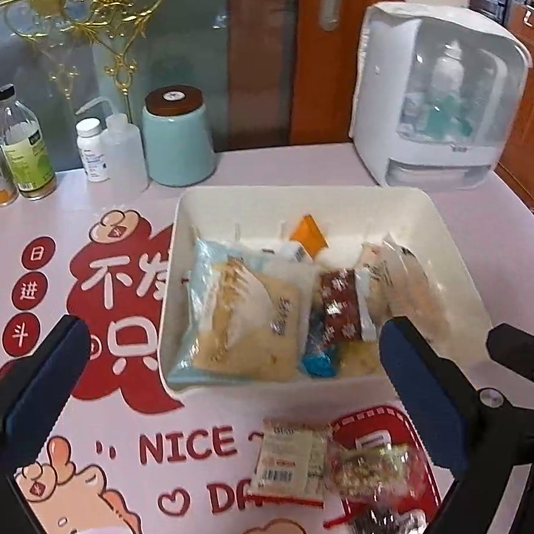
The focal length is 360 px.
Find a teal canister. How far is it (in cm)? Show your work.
Position in the image: (179, 144)
Edge pixels: (144, 141), (209, 130)
Size in the image = sqrt((209 - 144)^2 + (141 - 130)^2) = 66 px
True size: about 9.8 cm
Depth = focal length * true size / size in the image = 360 * 9.8 / 66 = 53.5 cm
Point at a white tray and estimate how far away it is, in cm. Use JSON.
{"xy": [257, 216], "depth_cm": 45.0}
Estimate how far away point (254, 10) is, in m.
0.517
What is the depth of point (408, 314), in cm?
31.2
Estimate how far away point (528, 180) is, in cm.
153.4
